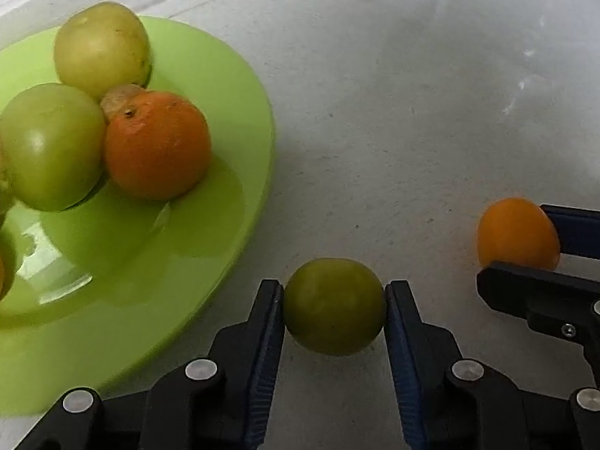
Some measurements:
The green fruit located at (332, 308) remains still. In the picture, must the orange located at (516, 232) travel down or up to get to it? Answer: Down
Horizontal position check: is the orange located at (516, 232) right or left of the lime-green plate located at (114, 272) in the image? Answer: Right
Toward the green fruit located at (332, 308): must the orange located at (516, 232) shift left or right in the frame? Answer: Left
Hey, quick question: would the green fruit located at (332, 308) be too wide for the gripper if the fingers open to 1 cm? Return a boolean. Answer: True
